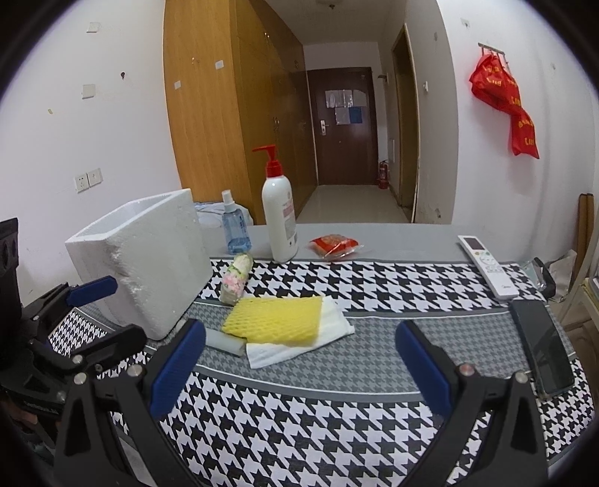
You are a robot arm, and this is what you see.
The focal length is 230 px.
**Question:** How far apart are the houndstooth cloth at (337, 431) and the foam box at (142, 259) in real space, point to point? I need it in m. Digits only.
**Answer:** 0.278

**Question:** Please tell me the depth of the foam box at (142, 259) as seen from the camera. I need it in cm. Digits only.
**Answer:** 23.0

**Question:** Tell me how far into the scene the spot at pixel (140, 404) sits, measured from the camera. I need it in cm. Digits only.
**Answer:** 4.6

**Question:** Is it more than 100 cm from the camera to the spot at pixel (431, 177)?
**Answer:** yes

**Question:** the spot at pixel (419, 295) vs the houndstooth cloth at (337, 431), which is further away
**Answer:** spot at pixel (419, 295)

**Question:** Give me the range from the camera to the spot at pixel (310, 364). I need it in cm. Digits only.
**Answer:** 22.2

